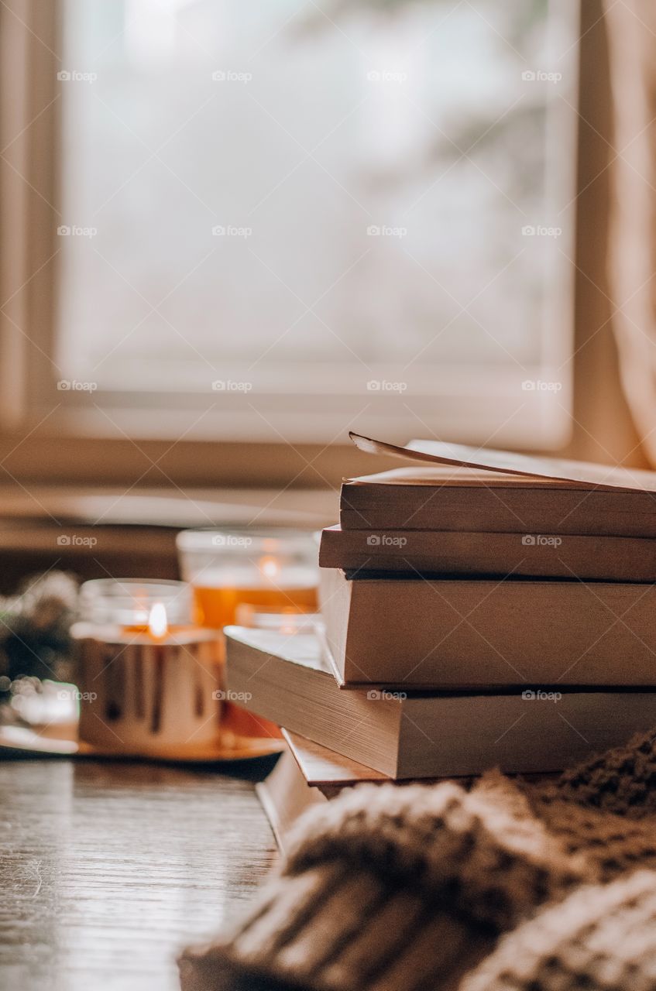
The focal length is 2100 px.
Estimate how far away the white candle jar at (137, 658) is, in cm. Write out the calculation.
Edge pixels: (148, 581), (148, 757)
Actual size: about 7.0 cm
Size in the image = 757 - 581 = 176 px
Depth = focal length * actual size / size in the image = 2100 * 7.0 / 176 = 83.5 cm
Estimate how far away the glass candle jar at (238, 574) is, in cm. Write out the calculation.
Edge pixels: (182, 579), (318, 579)
Actual size: about 6.0 cm
Size in the image = 318 - 182 = 136 px
Depth = focal length * actual size / size in the image = 2100 * 6.0 / 136 = 92.6 cm
